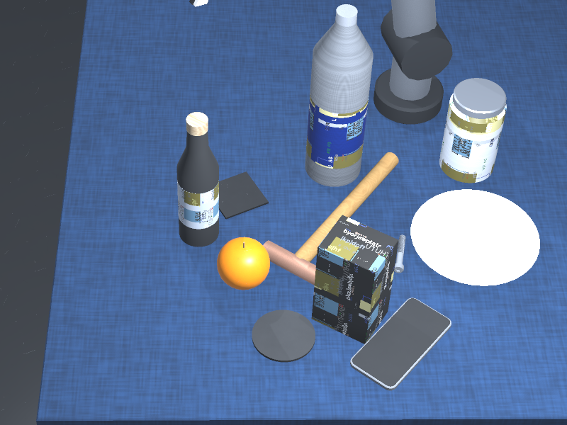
1. how far is the bottle at pixel (338, 101) from the coaster at pixel (283, 336) in real life
Answer in metres. A rough figure will do.
0.4 m
2. Give me the range from the camera to the bottle at pixel (338, 101). Answer in metres. A rough figure will do.
1.9 m
3. How far off is the tile at pixel (239, 195) from whoever took this picture in metres? A rough figure will do.
2.0 m
4. What depth would a depth sensor at the camera report for the spot at pixel (262, 55) in metres? A rough figure will do.
2.2 m
5. Need depth of the coaster at pixel (283, 336) from the camera. Answer in metres. A rough figure will do.
1.8 m
